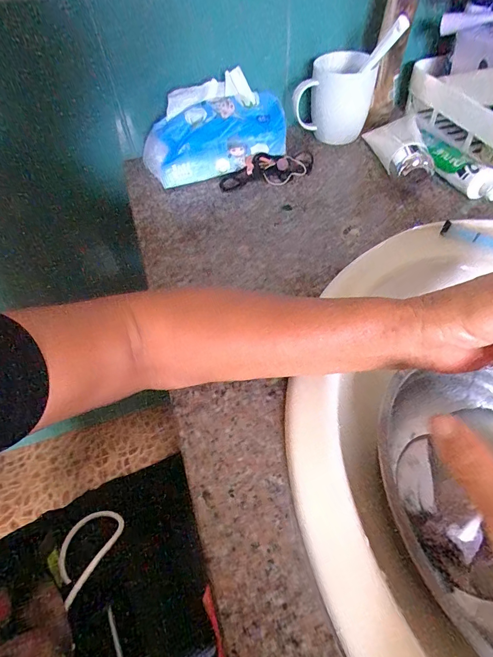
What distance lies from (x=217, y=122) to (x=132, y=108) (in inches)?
5.81

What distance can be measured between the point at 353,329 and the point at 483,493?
4.40 inches

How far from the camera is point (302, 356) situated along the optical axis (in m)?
0.258

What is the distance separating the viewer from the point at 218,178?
0.501m

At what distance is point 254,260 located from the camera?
41.0 centimetres

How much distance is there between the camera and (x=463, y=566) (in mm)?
291

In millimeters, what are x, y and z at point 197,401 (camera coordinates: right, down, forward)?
(-42, 63, 312)

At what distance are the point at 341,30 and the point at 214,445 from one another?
0.582 m

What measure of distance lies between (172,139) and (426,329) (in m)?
0.401

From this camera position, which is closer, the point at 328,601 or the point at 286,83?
the point at 328,601

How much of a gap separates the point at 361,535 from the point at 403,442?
0.504 feet

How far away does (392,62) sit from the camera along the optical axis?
19.57 inches

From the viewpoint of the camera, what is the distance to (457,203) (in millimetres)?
446

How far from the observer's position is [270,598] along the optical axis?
22.6 cm

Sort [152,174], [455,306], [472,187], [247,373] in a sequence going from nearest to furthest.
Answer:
[455,306] < [247,373] < [472,187] < [152,174]

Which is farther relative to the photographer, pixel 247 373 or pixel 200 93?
pixel 200 93

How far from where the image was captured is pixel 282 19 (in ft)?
1.555

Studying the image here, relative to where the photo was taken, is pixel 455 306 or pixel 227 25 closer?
pixel 455 306

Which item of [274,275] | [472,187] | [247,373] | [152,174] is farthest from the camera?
[152,174]

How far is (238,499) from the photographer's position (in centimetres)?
26.2

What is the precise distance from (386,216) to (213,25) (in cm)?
33.6

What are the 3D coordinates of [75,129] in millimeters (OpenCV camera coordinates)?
(-144, -168, 305)

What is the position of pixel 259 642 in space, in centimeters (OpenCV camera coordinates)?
(0.8, 18.6, 21.4)
